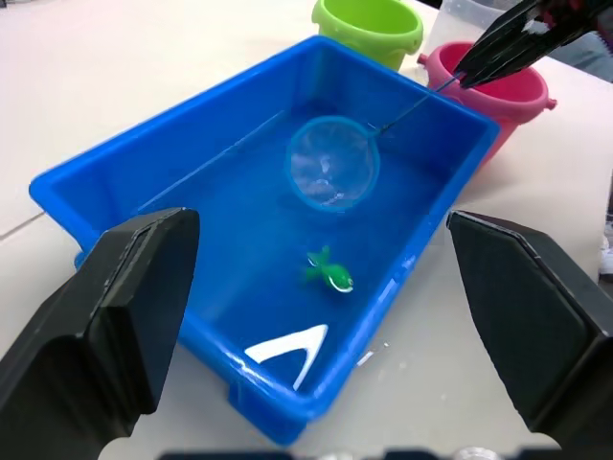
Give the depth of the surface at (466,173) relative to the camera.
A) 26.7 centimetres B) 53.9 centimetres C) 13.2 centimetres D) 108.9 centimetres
A)
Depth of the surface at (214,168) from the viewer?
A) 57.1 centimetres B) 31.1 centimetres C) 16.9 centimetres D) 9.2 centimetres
B)
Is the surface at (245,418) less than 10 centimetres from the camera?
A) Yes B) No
B)
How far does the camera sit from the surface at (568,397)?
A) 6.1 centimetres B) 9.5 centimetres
A)
